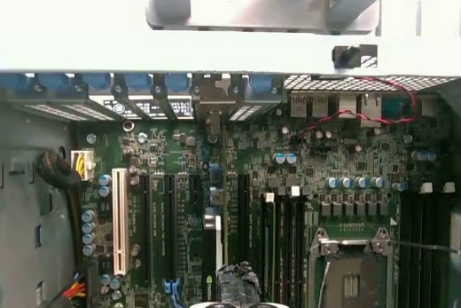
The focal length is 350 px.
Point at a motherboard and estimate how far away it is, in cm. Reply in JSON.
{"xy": [277, 193], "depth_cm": 27.9}
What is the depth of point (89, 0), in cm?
29.5
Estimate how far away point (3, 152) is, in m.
0.190
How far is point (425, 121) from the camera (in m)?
0.303
